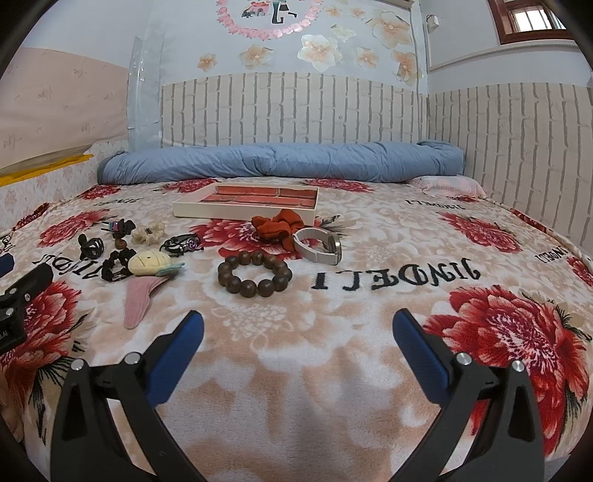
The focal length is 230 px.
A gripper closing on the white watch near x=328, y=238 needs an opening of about 7 centimeters.
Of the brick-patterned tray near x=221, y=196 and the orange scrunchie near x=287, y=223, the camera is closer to the orange scrunchie.
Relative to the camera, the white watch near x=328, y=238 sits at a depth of 35 centimeters.
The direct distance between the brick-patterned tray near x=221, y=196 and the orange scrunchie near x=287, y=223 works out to 36 centimeters.
